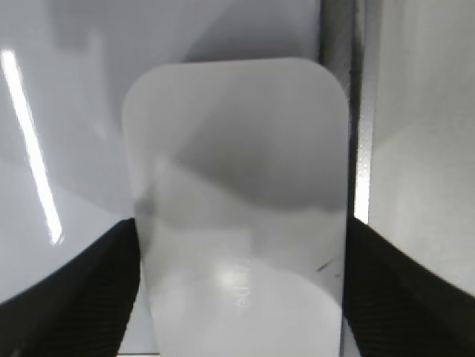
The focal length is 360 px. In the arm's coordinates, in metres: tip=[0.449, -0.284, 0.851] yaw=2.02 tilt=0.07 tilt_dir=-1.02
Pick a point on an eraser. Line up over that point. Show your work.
Eraser: at (237, 201)
Spot straight below the gripper: (235, 241)
Error right in the picture: about 0.000 m
Error up in the picture: about 0.019 m
Picture right, in the arm's axes = (cos(yaw), sin(yaw)) = (cos(2.02), sin(2.02)) = (-0.434, 0.901)
Picture up, in the arm's axes = (-sin(yaw), cos(yaw)) = (-0.901, -0.434)
Move = error right * picture right + error up * picture up = 0.000 * (-0.434, 0.901) + 0.019 * (-0.901, -0.434) = (-0.017, -0.008) m
Goal = tip + move = (0.449, -0.284) + (-0.017, -0.008) = (0.432, -0.292) m
Distance to move = sqrt((-0.017)^2 + (-0.008)^2) = 0.019 m
Lined up before the move (within 0.02 m)? 0.019 < 0.02, so yes
